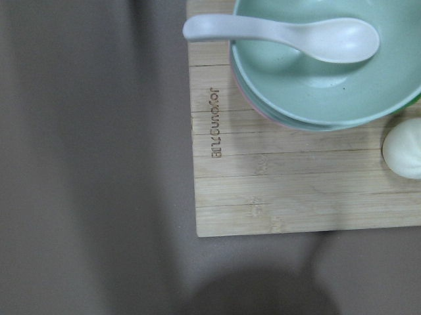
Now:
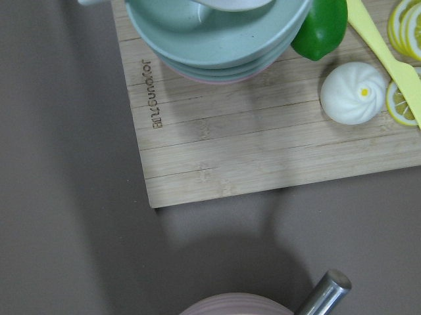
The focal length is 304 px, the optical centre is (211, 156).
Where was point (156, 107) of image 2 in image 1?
[218, 136]
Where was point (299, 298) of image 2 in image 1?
out of view
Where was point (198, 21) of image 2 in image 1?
[287, 63]
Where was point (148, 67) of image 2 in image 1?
[215, 96]
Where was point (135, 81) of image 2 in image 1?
[200, 108]
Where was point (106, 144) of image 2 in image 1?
[158, 165]
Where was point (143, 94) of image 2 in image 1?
[206, 122]
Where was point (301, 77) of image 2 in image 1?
[366, 125]
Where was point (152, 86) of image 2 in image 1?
[217, 115]
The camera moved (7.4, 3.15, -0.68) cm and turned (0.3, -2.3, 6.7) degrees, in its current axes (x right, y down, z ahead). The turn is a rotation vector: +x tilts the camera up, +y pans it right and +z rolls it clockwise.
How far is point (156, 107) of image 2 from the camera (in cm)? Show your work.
Match in image 1: (218, 136)
Lens distortion: small
Without the rotation = (218, 136) rotated by (-0.3, 2.3, -6.7) degrees = (228, 136)
Disparity in x = 228 - 156 = 72 px
Pixels from centre = 228 - 211 = 17 px
Depth = (focal length × move right - pixels from centre × move ahead) / disparity = (304 × 7.4 - 17 × (-0.68)) / 72 = (2249.6 - (-11.56)) / 72 = 2261.16 / 72 = 31.4 cm
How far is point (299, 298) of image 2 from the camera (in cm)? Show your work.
Match in image 1: out of view, so can't triangulate
Depth ≈ 35.5 cm
